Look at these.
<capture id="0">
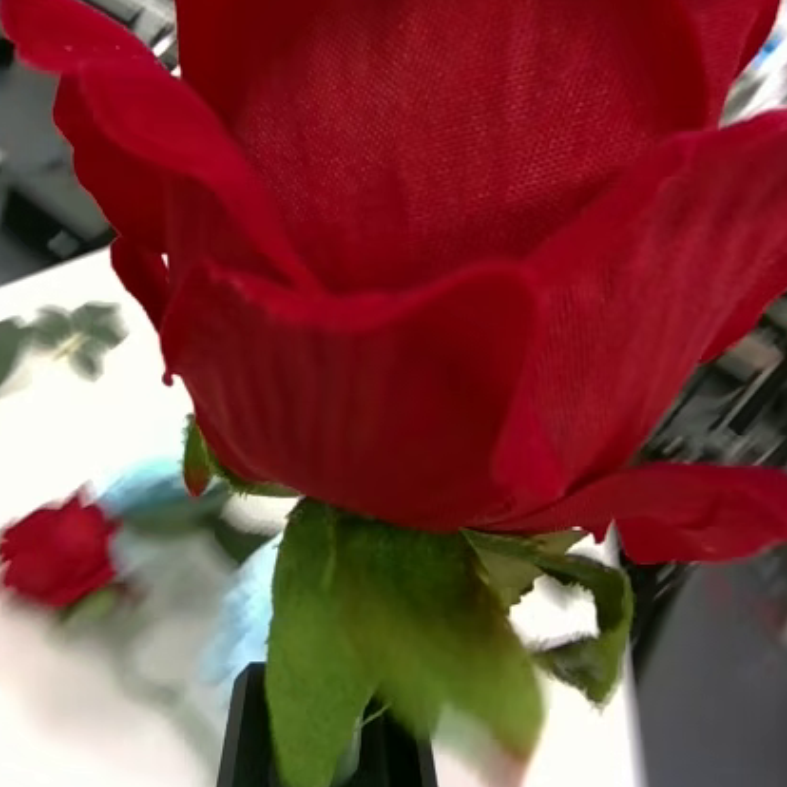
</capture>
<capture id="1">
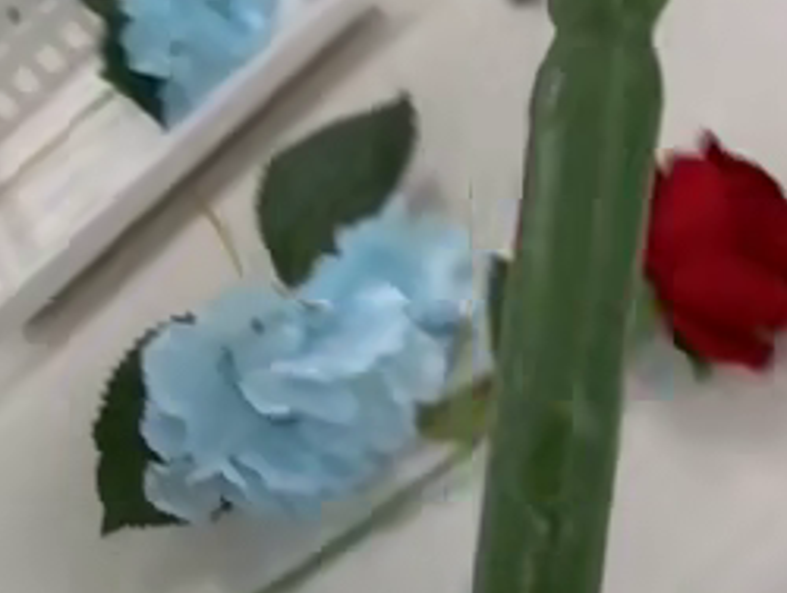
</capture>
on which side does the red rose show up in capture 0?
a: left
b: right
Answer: a
